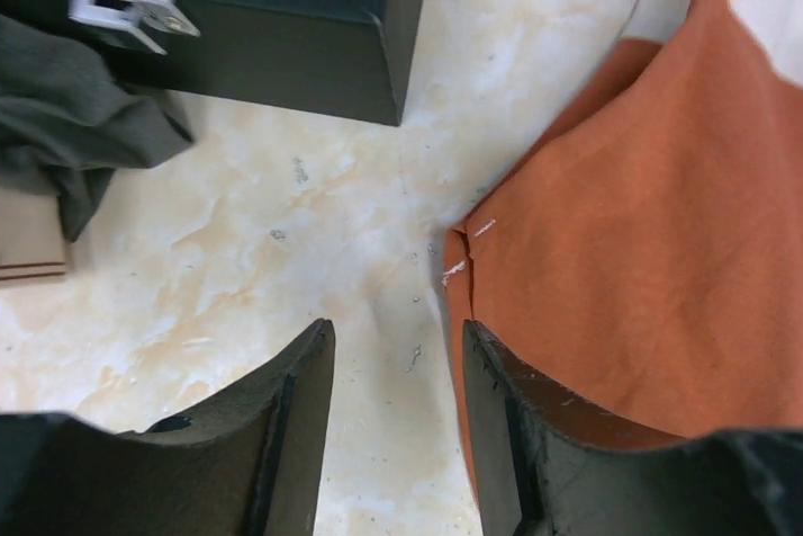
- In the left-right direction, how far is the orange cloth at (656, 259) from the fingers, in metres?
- right: 0.092 metres
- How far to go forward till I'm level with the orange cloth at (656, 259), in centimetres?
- 3.2 centimetres
